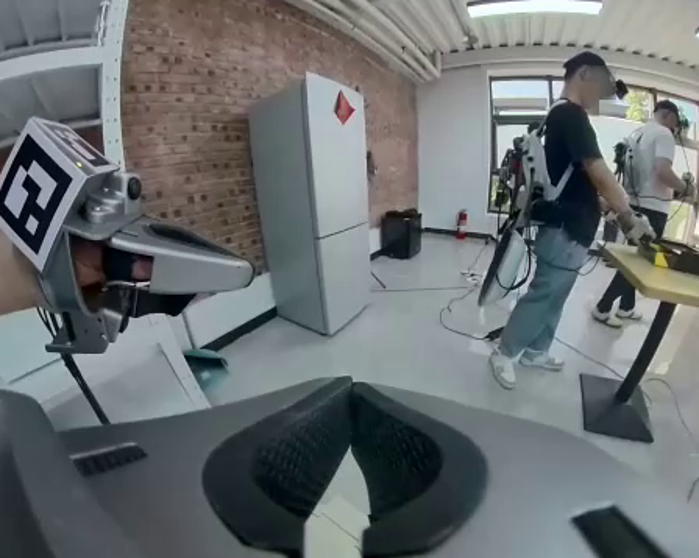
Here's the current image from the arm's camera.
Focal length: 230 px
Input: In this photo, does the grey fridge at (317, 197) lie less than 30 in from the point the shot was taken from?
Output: no
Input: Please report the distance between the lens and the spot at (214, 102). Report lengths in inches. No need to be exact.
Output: 42
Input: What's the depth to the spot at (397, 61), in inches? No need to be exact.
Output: 87
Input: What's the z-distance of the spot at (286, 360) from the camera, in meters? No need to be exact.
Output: 1.32
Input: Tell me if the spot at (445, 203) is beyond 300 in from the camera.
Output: no
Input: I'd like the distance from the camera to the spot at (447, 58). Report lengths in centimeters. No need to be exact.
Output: 244
